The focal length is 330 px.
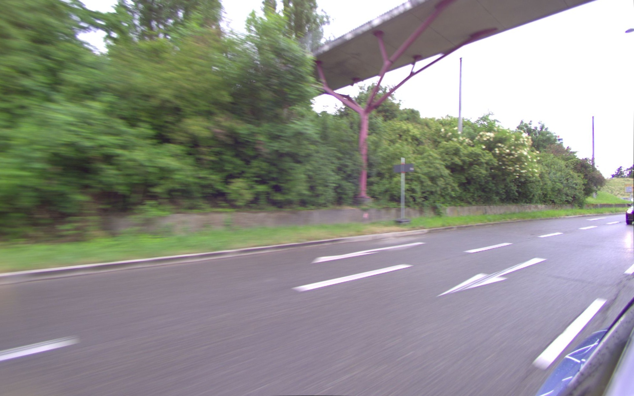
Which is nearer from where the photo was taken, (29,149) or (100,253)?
(100,253)

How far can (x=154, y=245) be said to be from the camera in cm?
773

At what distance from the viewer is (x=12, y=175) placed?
7.21m

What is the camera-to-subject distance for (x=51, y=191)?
8.03 meters

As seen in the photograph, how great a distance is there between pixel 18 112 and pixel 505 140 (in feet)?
78.9

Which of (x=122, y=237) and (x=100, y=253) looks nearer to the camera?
(x=100, y=253)

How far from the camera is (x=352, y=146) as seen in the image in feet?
57.6

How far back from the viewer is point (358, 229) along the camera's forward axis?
1194 cm

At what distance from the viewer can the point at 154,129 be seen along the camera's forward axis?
10.7 meters

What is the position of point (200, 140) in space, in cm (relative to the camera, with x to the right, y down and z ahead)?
(-362, -166, 1056)

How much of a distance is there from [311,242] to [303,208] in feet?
10.2

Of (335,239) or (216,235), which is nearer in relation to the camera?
(216,235)

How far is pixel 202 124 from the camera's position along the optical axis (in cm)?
1020

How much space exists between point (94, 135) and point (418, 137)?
18.5 metres

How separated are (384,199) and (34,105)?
13.5 m

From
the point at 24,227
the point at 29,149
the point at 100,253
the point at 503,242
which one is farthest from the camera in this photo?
the point at 503,242

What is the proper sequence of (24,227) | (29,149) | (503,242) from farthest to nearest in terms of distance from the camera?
(503,242)
(24,227)
(29,149)

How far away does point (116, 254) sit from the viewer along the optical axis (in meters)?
6.91

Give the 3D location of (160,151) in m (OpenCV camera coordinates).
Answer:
(-4.56, -1.22, 9.82)

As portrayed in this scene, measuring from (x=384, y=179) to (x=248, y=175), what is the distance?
7.68 meters

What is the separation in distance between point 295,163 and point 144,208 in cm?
536

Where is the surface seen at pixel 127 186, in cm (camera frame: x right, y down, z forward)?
(-533, -21, 943)

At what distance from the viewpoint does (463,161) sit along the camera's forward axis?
1945cm
